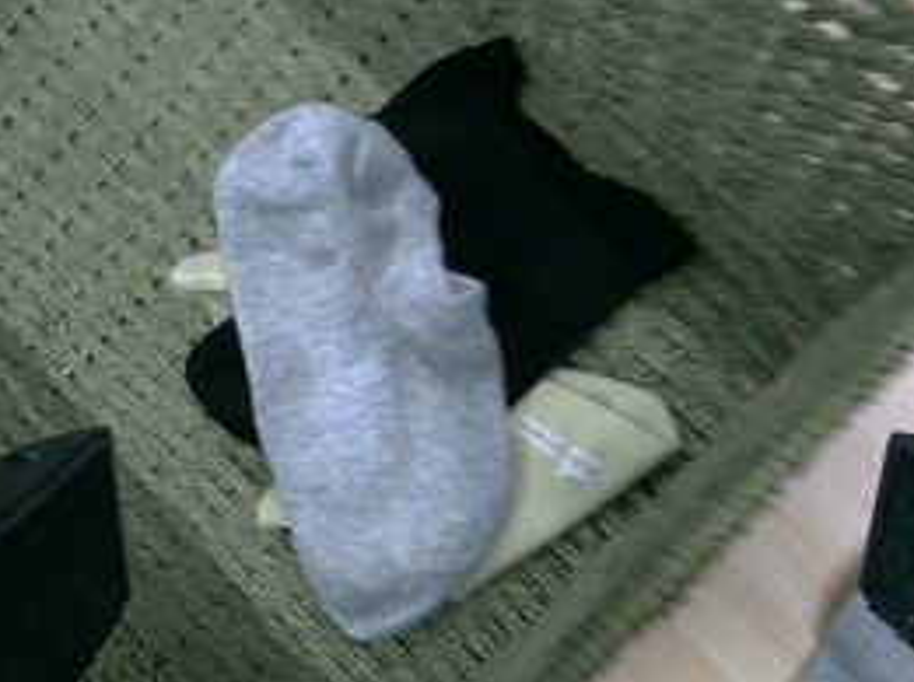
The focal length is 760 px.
[request] Which way should the wrist shift in the image, left or right, to go from hovering above the light grey sock at (365, 327) to hovering above the black sock at (565, 239)?
[reply] right
[request] If the black sock at (565, 239) tows the light grey sock at (365, 327) behind it, which way is the pair heading in the image, left or right?
[reply] right
